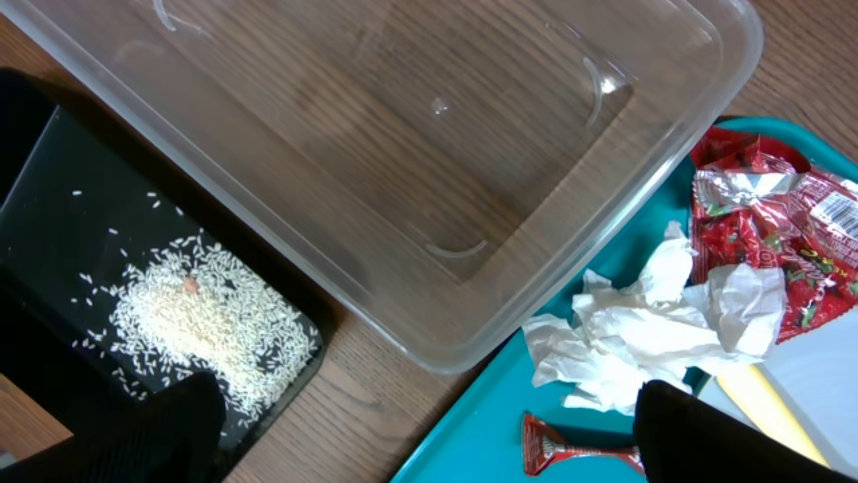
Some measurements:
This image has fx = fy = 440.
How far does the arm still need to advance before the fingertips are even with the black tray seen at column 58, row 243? Approximately 8.4 in.
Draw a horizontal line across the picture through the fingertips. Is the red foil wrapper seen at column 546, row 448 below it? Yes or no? Yes.
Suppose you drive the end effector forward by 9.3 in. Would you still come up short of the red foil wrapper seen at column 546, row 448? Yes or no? No.
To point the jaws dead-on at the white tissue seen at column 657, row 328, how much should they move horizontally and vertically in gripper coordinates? Right 4.6 in, down 2.6 in.
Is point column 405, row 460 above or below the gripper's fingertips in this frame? Below.
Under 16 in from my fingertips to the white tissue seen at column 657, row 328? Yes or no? Yes.
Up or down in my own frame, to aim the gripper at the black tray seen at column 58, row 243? Down.
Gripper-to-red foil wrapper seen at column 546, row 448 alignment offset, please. Right 2.8 in, down 6.2 in.
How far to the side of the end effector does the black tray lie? Left 10.8 in.
